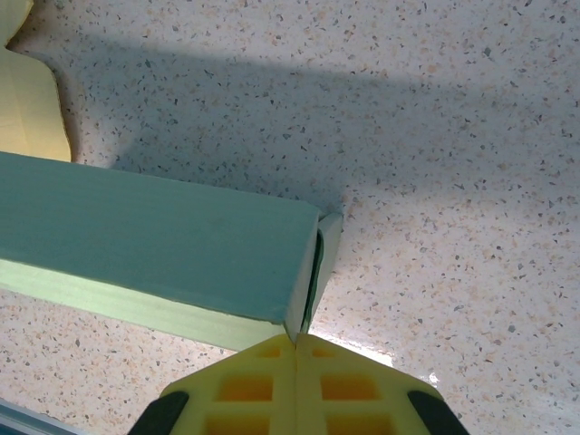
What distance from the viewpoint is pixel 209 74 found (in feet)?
0.679

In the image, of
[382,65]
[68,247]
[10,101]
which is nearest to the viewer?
[68,247]

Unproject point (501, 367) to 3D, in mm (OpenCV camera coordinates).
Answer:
(114, 79, 190)

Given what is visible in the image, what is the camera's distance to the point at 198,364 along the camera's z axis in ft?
0.743

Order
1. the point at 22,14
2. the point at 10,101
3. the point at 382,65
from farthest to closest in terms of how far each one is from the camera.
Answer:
the point at 10,101, the point at 22,14, the point at 382,65

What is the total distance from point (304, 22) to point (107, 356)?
246 millimetres

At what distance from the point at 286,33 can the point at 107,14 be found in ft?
0.377

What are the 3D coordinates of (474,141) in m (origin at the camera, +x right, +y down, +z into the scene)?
(0.095, -0.041, 0.182)

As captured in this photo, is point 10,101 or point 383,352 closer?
point 383,352

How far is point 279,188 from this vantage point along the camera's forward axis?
0.673ft

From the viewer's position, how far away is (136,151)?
0.221 m

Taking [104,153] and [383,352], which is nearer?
[383,352]

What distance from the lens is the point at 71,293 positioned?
0.337ft

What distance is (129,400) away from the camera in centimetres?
24.0

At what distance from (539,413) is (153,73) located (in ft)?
0.954

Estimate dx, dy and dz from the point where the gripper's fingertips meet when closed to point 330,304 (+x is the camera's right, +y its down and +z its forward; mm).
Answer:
(21, 13, 112)

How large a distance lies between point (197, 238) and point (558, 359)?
0.198 meters

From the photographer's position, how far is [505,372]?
190 mm

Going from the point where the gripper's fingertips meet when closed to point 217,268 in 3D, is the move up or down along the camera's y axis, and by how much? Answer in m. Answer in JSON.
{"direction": "up", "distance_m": 0.022}

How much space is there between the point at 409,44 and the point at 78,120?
0.675 ft

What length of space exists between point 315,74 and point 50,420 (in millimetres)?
301

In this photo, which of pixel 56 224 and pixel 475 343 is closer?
pixel 56 224

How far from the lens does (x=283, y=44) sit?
7.75 inches

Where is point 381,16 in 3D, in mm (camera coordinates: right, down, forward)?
(48, -108, 185)

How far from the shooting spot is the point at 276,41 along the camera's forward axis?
0.647 feet

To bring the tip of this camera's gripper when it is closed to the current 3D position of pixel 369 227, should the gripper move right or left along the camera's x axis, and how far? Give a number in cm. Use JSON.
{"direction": "right", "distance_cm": 4.2}

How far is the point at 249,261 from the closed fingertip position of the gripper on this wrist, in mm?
27
